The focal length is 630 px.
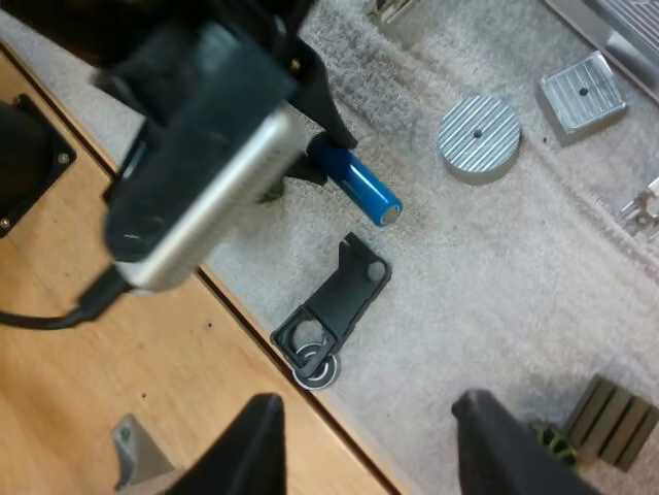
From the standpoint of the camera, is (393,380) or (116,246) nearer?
(116,246)

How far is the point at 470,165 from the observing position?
1.273 feet

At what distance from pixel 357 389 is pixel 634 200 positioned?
0.207m

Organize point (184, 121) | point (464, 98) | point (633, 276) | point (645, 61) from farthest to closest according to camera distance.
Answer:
point (464, 98) > point (633, 276) > point (645, 61) > point (184, 121)

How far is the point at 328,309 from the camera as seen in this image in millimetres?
414

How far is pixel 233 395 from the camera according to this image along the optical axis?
1.423 ft

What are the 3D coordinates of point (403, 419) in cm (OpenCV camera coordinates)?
(4.2, 10.3, 40.2)

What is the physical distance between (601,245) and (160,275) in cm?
27.9

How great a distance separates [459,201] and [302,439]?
0.189 metres

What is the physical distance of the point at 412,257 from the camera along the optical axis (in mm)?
416

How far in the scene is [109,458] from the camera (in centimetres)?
45.1

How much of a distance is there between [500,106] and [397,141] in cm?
7.4

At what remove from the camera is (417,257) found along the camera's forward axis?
0.415 meters

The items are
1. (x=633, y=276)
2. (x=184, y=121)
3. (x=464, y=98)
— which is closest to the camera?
(x=184, y=121)

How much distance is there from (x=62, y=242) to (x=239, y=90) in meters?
0.337

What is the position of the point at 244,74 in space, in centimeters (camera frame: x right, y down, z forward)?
(-3.1, -6.0, 20.7)

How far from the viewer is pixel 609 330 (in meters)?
0.379

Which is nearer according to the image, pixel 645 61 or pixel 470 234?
pixel 645 61

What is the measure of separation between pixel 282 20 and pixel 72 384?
33.7cm

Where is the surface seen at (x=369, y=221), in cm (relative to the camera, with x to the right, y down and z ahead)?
(2.2, -2.5, 42.8)

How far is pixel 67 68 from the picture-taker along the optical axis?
0.511 m

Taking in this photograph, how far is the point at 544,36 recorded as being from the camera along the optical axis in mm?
416

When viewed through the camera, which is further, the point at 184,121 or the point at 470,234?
the point at 470,234
